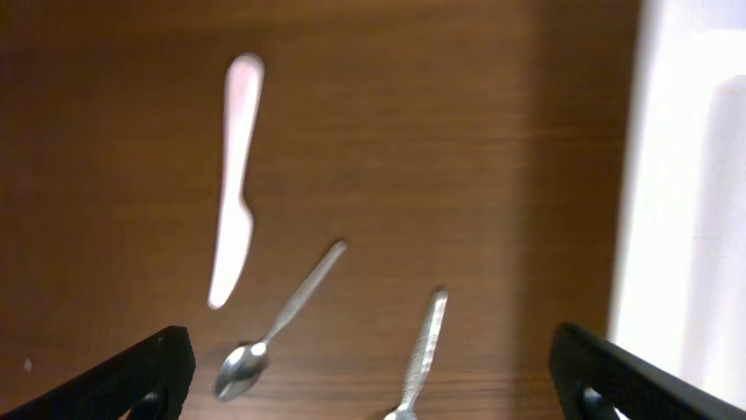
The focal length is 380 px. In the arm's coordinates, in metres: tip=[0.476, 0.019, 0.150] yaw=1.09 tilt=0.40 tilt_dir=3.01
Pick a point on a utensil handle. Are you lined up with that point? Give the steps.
Utensil handle: pixel (311, 281)
Going straight down, the gripper lands at: (408, 242)
Offset right in the image ≈ -0.067 m
Offset up in the image ≈ -0.030 m
Image right, in the arm's axes = (cos(yaw), sin(yaw)) = (cos(1.09), sin(1.09)) = (0.462, 0.887)
Image up, in the arm's axes = (-sin(yaw), cos(yaw)) = (-0.887, 0.462)
Move = offset right × image right + offset up × image up = -0.067 × (0.462, 0.887) + (-0.030) × (-0.887, 0.462) = (-0.004, -0.073) m
Goal = tip + move = (0.476, 0.019) + (-0.004, -0.073) = (0.472, -0.054) m
Distance to move = √((-0.004)² + (-0.073)²) = 0.073 m
Lined up (within 0.02 m)? 0.073 ≥ 0.02, so no
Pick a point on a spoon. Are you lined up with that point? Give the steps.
Spoon: pixel (245, 363)
Going straight down, the gripper lands at: (408, 242)
Offset right in the image ≈ -0.120 m
Offset up in the image ≈ -0.095 m
Image right, in the arm's axes = (cos(yaw), sin(yaw)) = (cos(1.09), sin(1.09)) = (0.462, 0.887)
Image up, in the arm's axes = (-sin(yaw), cos(yaw)) = (-0.887, 0.462)
Move = offset right × image right + offset up × image up = -0.120 × (0.462, 0.887) + (-0.095) × (-0.887, 0.462) = (0.029, -0.150) m
Goal = tip + move = (0.476, 0.019) + (0.029, -0.150) = (0.505, -0.131) m
Distance to move = √(0.029² + (-0.150)²) = 0.153 m
Lined up (within 0.02 m)? 0.153 ≥ 0.02, so no
